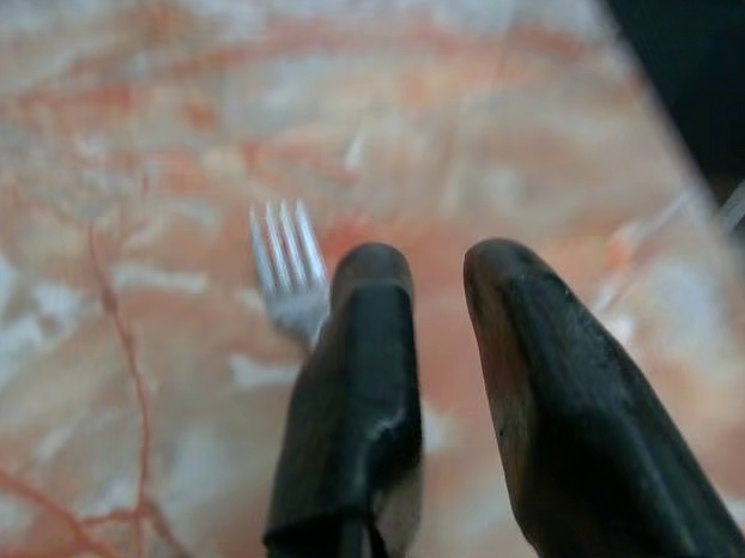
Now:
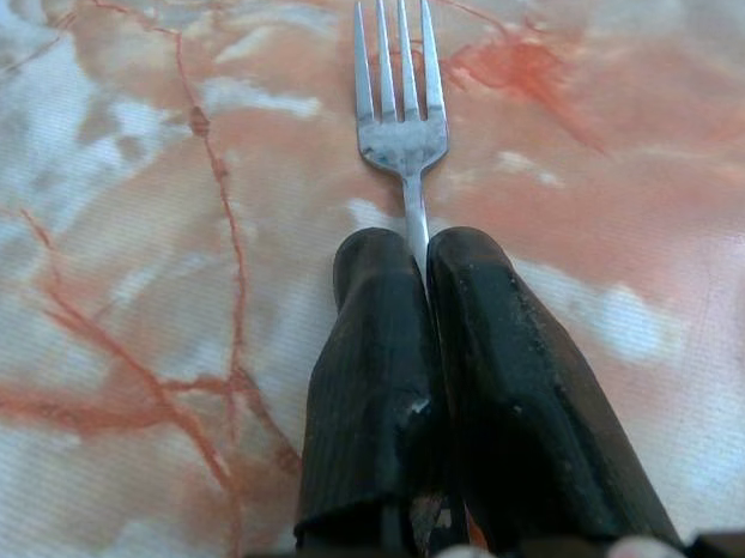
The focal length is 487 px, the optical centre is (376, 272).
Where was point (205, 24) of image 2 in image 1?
[113, 217]
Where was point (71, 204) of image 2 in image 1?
out of view
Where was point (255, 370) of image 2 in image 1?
[158, 498]
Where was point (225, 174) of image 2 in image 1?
[132, 342]
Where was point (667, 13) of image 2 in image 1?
[451, 203]
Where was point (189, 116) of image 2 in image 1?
[100, 295]
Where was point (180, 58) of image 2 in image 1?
[92, 246]
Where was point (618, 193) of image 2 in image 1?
hidden
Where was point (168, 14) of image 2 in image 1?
[81, 209]
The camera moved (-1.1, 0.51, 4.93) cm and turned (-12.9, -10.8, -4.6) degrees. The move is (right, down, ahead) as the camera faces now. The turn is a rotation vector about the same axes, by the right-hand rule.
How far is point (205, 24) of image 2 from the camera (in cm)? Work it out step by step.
Same point in image 1: (113, 217)
Lens distortion: small
With the camera's turn undone = (113, 217) rotated by (12.9, 10.8, 4.6) degrees = (221, 93)
Shift in y = 93 − 24 = 69 px
Pixels from centre = 93 − 272 = -179 px
Depth = (focal length × move down − pixels from centre × move ahead) ÷ shift = (487 × 0.51 − (-179) × 4.93) ÷ 69 = (248.37 − (-882.47)) ÷ 69 = 1130.84 ÷ 69 = 16.4 cm
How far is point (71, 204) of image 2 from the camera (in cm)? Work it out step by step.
Same point in image 1: out of view, so can't triangulate
Depth ≈ 12.3 cm
